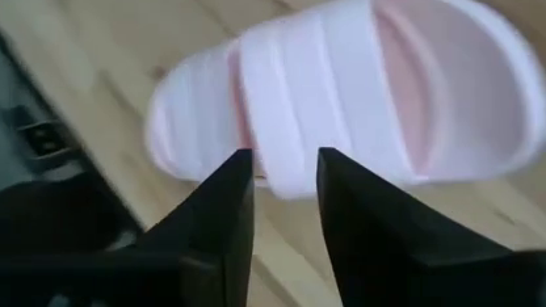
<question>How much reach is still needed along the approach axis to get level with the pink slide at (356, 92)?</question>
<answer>8.7 cm</answer>
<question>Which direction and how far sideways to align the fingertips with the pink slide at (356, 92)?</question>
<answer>right: 3.8 cm</answer>
